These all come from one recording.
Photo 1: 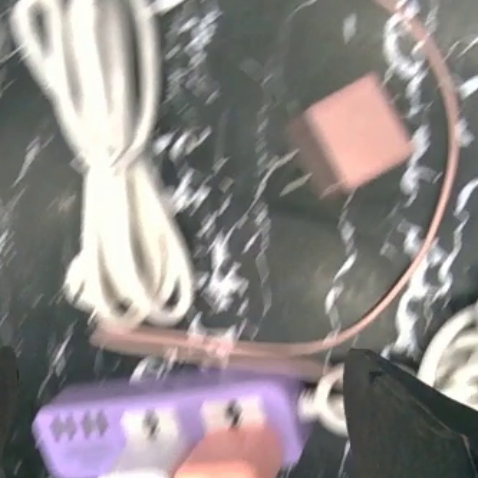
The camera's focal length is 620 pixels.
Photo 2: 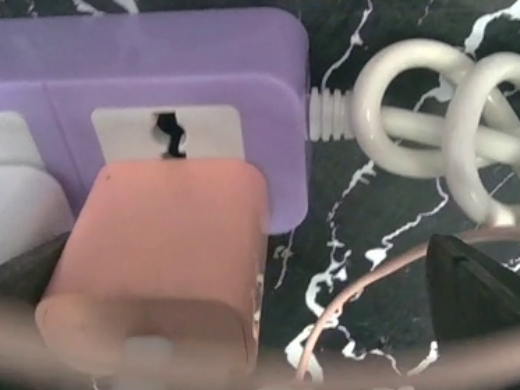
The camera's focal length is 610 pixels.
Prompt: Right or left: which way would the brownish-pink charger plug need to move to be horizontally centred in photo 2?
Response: right

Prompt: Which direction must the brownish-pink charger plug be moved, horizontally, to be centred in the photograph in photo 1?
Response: left

